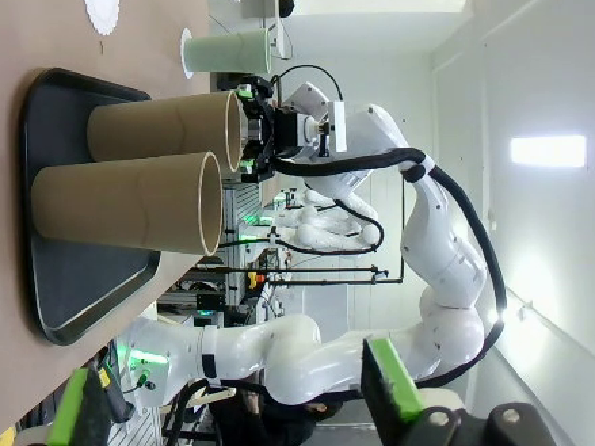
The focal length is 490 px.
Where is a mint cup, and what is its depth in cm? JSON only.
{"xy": [228, 50], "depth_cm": 89.1}
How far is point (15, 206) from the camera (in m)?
0.389
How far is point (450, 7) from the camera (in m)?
3.693
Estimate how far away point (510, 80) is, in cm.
323.9
